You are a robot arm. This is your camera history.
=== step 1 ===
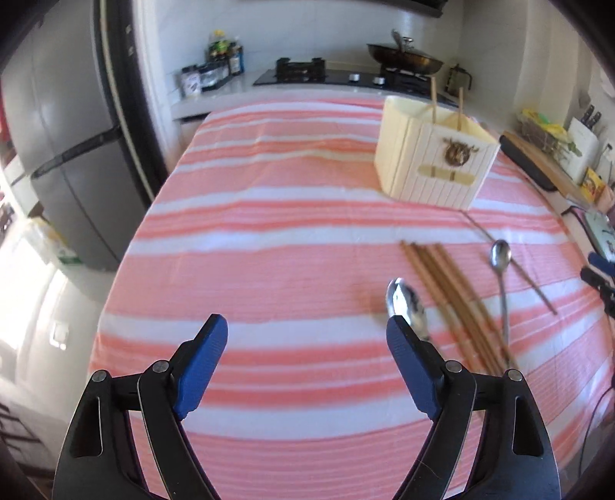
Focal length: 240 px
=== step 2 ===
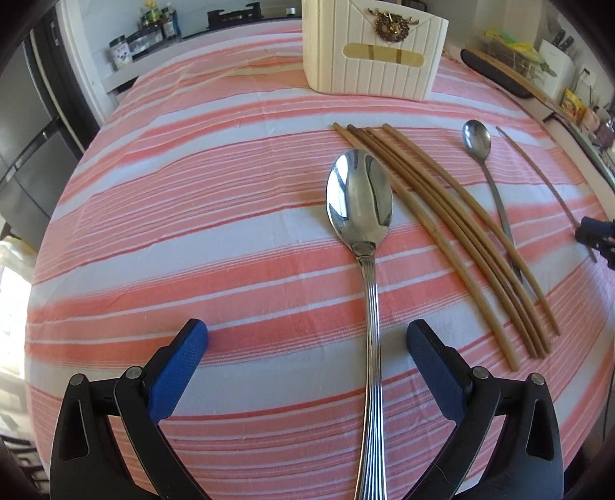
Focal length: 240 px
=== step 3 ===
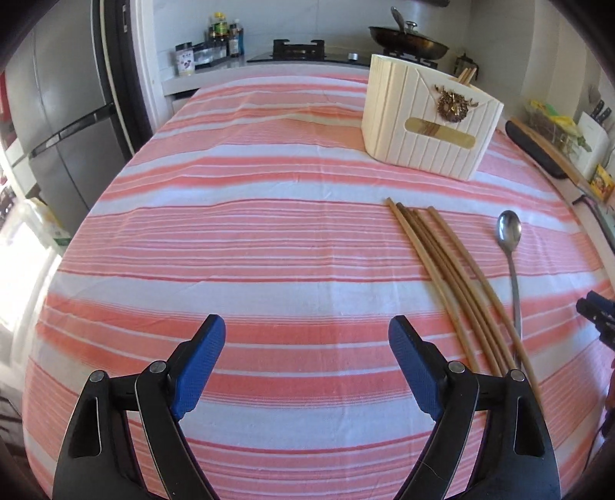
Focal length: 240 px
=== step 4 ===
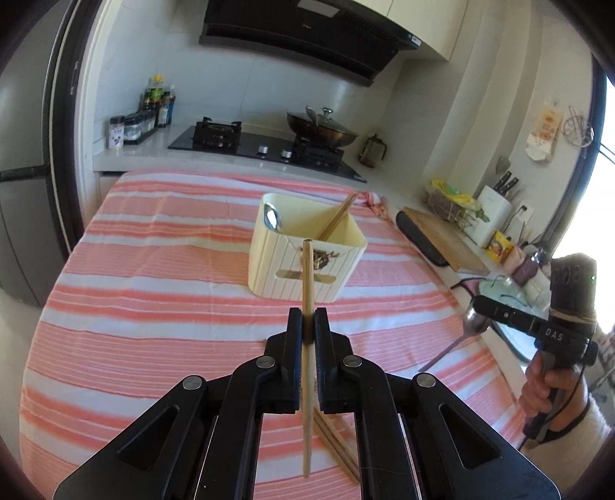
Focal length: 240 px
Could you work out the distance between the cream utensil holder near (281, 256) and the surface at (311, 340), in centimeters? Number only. 21.1
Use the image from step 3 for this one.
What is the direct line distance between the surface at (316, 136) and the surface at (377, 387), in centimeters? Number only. 28.9
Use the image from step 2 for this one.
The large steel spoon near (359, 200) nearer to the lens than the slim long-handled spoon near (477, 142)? Yes.
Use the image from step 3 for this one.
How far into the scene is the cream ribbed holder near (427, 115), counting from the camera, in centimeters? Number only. 19.7
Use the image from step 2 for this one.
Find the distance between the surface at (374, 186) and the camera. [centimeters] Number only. 12.6
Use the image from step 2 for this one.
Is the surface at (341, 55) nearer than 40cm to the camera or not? Yes.
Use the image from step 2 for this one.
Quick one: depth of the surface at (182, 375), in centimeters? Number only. 7.8
